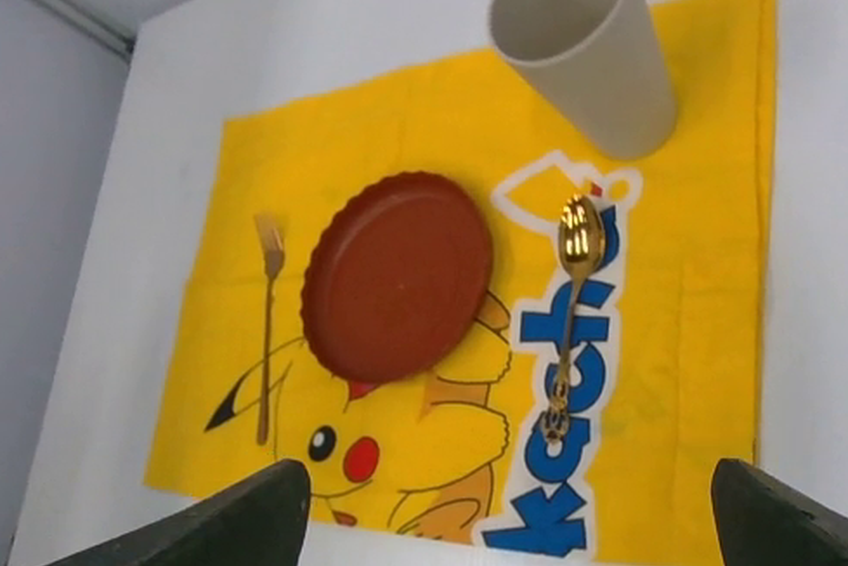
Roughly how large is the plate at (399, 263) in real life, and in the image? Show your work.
Physical size: about 17.2 cm
Edges: (347, 379), (447, 179)
Apparent size = sqrt((447 - 347)^2 + (379 - 179)^2) = 224 px
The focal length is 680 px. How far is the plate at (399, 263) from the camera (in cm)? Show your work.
Distance = focal length * physical size / apparent size = 680 * 17.2 / 224 = 52.2 cm
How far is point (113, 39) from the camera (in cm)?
89.2
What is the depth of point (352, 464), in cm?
51.4
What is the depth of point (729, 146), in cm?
43.0
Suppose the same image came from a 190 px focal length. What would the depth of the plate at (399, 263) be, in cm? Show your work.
Distance = focal length * physical size / apparent size = 190 * 17.2 / 224 = 14.6 cm
